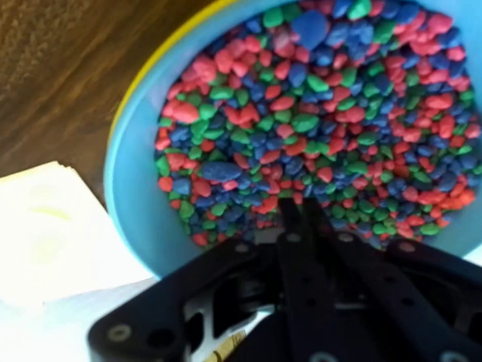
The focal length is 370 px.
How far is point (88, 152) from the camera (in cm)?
21.3
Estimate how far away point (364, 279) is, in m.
0.10
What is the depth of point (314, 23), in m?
0.12
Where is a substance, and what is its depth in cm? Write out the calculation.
Location: (307, 125)
Endpoints: (159, 123), (480, 123)
Apparent span = 480 − 159 = 321 px
Real span ≈ 13.8 cm
Depth = focal length × real span ÷ apparent span = 370 × 13.8 ÷ 321 = 15.9 cm
